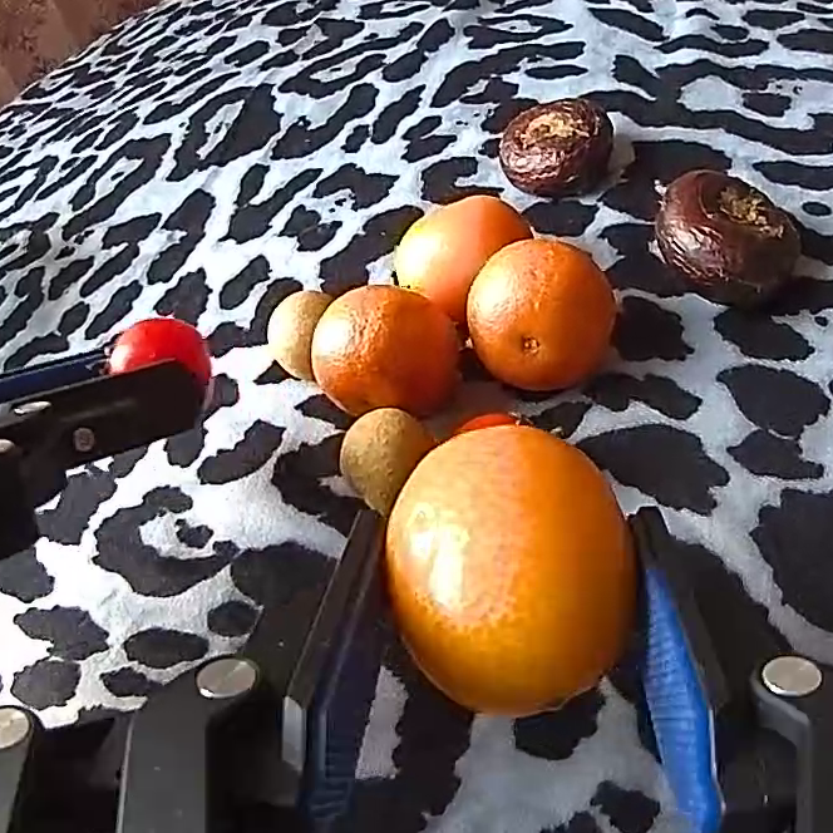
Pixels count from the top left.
- If a robot cleared objects in order of distance from the camera, nearest first, would the dark wrinkled fruit @ [720, 233] be cleared before the orange @ [504, 545]?
- No
- Moving rightward in the image from the dark wrinkled fruit @ [720, 233], is the gripper heading toward or away from the orange @ [504, 545]?
- Away from
- Moving leftward in the image from the dark wrinkled fruit @ [720, 233], is the gripper heading away from or toward the orange @ [504, 545]?
- Toward
- In a camera frame with z pointing forward, is the z-offset from the orange @ [504, 545] to the small tan fruit @ [387, 443] positive or negative?
- Positive
